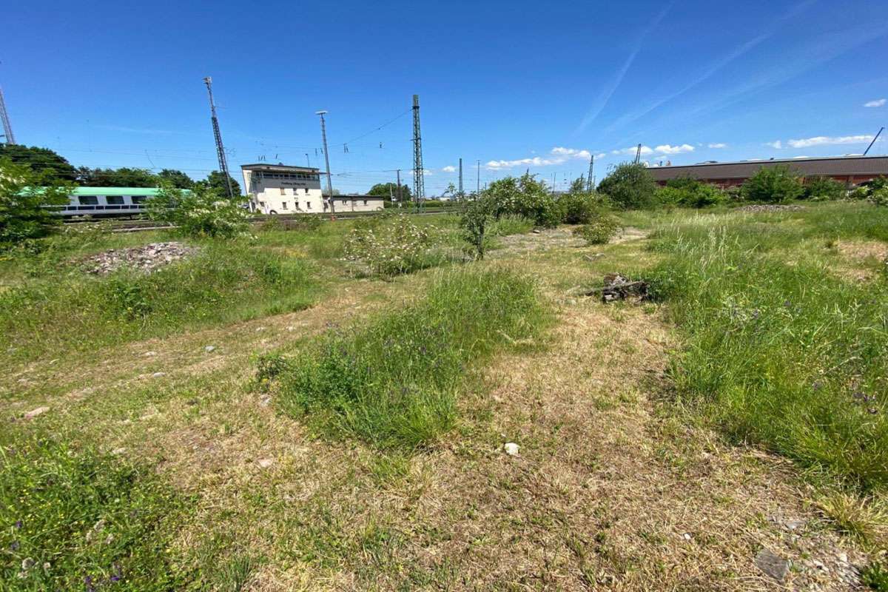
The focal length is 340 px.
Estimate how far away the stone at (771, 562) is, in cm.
158.8
